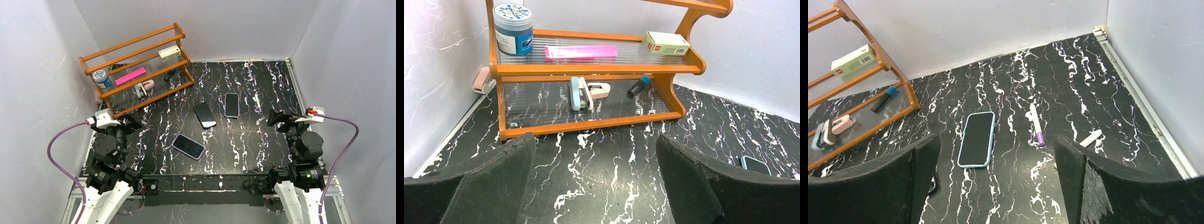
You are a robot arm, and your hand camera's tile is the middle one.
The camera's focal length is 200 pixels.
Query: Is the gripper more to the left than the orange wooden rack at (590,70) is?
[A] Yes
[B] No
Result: [B]
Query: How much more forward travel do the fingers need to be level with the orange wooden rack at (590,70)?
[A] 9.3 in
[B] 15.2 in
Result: [A]
